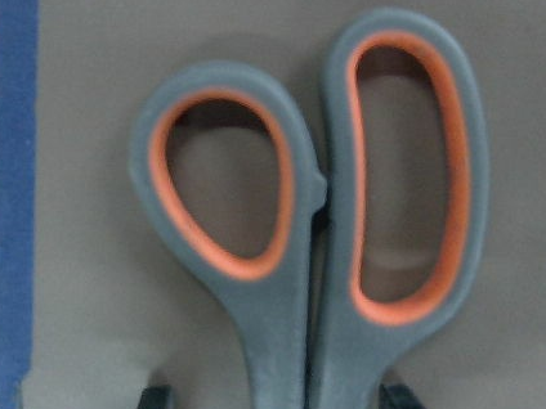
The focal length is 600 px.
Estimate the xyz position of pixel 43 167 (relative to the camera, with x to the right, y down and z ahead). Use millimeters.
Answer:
(-55, -9, 139)

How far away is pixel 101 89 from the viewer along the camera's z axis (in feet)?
0.449

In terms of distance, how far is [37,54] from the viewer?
5.31 inches

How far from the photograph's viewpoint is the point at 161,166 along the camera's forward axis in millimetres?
139

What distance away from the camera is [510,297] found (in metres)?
0.149

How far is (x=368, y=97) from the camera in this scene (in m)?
0.140

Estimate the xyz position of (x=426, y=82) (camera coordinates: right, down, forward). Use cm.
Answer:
(3.5, -2.8, 14.0)

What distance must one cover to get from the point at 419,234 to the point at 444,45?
44 mm

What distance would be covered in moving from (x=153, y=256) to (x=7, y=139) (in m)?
0.045

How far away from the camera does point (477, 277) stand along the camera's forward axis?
5.81 inches

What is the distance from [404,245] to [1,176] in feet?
0.321

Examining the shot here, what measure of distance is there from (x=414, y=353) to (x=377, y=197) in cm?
4.0

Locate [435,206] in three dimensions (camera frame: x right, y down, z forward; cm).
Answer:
(3.8, 0.0, 14.4)

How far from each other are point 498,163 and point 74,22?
104mm

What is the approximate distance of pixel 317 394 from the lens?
14.2 centimetres

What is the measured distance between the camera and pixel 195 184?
14.0cm

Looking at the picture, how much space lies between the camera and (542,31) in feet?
0.456

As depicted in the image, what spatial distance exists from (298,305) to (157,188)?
42mm
